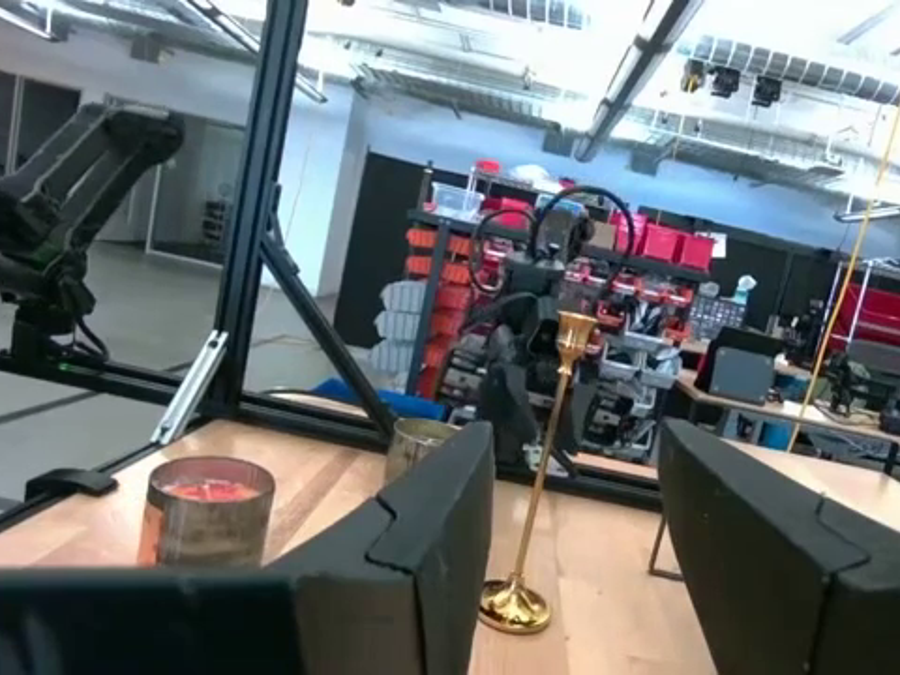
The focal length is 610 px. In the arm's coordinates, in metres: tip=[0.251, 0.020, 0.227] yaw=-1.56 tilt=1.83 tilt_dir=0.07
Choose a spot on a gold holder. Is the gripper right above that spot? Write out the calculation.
Gold holder: at (516, 610)
Spot straight below the gripper: below the picture
Offset right in the picture ≈ 0.035 m
Offset up in the picture ≈ 0.351 m
Picture right, in the arm's axes = (cos(yaw), sin(yaw)) = (cos(-1.56), sin(-1.56)) = (0.011, -1.000)
Picture up, in the arm's axes = (-sin(yaw), cos(yaw)) = (1.000, 0.011)
Move = offset right × picture right + offset up × picture up = 0.035 × (0.011, -1.000) + 0.351 × (1.000, 0.011) = (0.351, -0.031) m
Goal = tip + move = (0.251, 0.020) + (0.351, -0.031) = (0.602, -0.011) m
Distance to move = √(0.351² + (-0.031)²) = 0.352 m
Lined up (within 0.02 m)? 0.352 ≥ 0.02, so no
